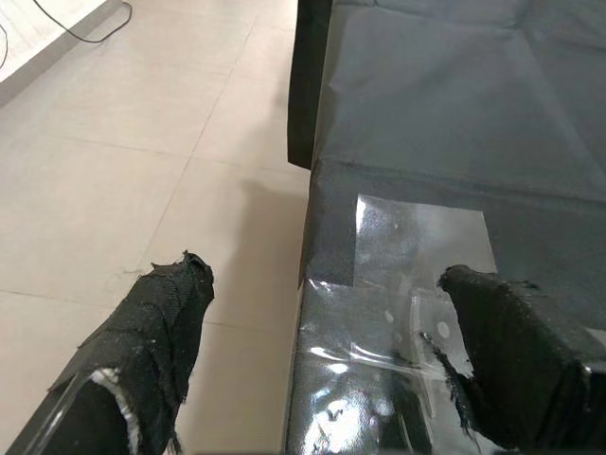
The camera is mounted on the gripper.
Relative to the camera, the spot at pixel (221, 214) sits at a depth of 39.7 inches.
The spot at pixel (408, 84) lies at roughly 10.7 inches from the camera.
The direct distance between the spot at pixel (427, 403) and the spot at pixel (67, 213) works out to 41.2 inches.
